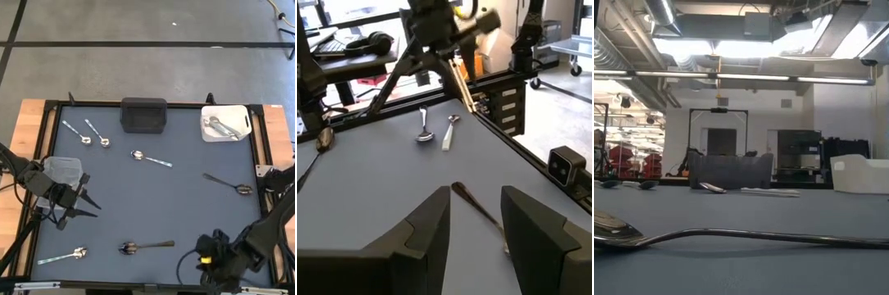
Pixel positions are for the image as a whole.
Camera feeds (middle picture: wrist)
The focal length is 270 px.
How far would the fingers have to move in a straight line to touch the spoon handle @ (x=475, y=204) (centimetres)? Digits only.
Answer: 28.8
